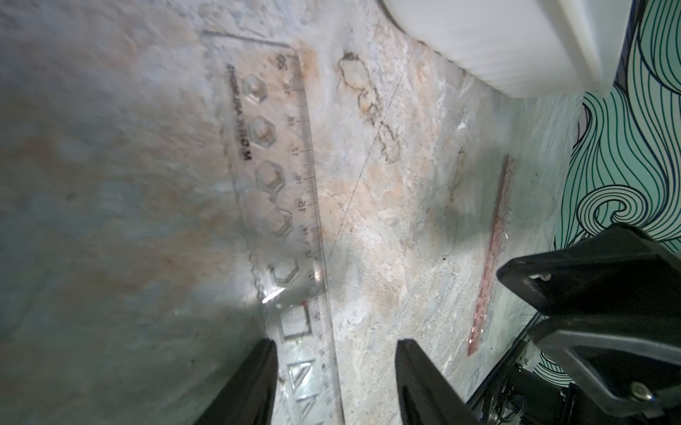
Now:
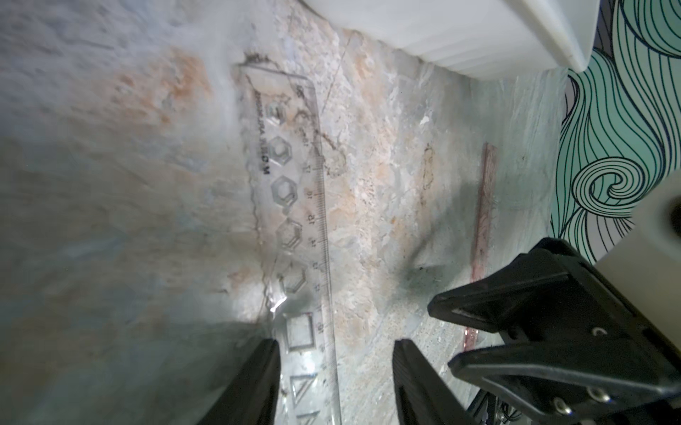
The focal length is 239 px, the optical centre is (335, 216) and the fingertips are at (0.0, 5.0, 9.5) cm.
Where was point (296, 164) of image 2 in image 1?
[365, 147]
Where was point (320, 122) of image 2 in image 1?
[386, 115]
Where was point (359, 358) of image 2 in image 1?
[389, 327]
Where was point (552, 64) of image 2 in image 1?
[578, 86]
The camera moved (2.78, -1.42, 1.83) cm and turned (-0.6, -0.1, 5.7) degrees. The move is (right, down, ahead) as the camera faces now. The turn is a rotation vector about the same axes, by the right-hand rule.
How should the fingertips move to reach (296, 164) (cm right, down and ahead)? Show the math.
In image 1: (365, 147)
Lens distortion: small
Corrected for the turn = (365, 147) rotated by (0.6, 0.1, -5.7) degrees = (358, 142)
Parallax in x = 358 − 296 = 62 px
Pixels from centre = 358 − 335 = 23 px
Depth = (focal length × move right − pixels from centre × move ahead) ÷ parallax = (239 × 2.78 − 23 × 1.83) ÷ 62 = (664.42 − 42.09) ÷ 62 = 622.33 ÷ 62 = 10.0 cm
Right of the camera = (x − centre x) × depth ÷ focal length = (296 − 335) × 10.0 ÷ 239 = -1.6 cm
Down from the camera = (y − centre y) × depth ÷ focal length = (164 − 216) × 10.0 ÷ 239 = -2.2 cm
Offset = (right, down, depth) − fingertips = (-1.6, -2.2, 10.0) − (0.0, 5.0, 9.5) = (-1.6, -7.2, 0.5) cm
Would closing now pinch that exact spot? no
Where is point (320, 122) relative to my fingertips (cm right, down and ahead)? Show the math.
In image 1: (386, 115)
Lens distortion: small
Corrected for the turn = (386, 115) rotated by (0.6, 0.1, -5.7) degrees = (376, 107)
Parallax in x = 376 − 320 = 56 px
Pixels from centre = 376 − 335 = 41 px
Depth = (focal length × move right − pixels from centre × move ahead) ÷ parallax = (239 × 2.78 − 41 × 1.83) ÷ 56 = (664.42 − 75.03) ÷ 56 = 589.39 ÷ 56 = 10.5 cm
Right of the camera ≈ -0.7 cm
Down from the camera ≈ -3.9 cm
Offset = (right, down, depth) − fingertips = (-0.7, -3.9, 10.5) − (0.0, 5.0, 9.5) = (-0.7, -8.9, 1.0) cm
Would closing now pinch that exact spot? no
